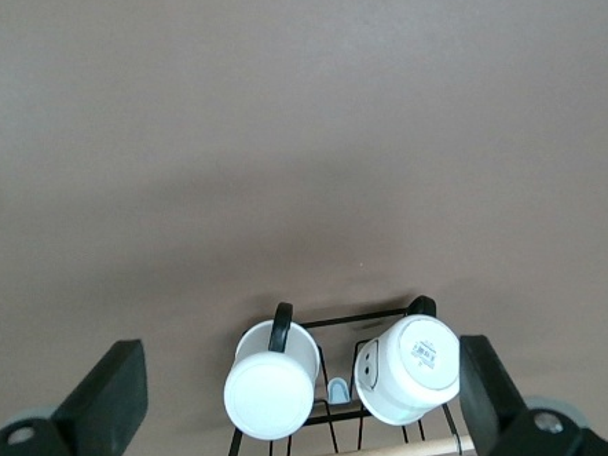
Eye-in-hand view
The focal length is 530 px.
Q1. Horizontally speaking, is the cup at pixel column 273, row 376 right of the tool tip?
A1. No

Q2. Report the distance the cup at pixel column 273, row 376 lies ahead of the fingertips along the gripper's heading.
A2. Roughly 32.3 centimetres

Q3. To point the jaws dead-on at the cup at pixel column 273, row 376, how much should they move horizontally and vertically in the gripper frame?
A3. Left: 4.9 centimetres; down: 19.3 centimetres

